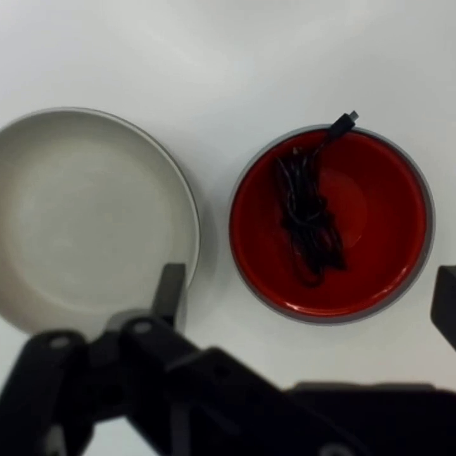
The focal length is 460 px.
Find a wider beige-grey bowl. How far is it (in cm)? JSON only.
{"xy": [78, 214], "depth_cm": 45.5}
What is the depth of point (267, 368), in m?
0.51
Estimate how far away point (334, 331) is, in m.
0.49
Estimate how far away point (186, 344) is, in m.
0.11
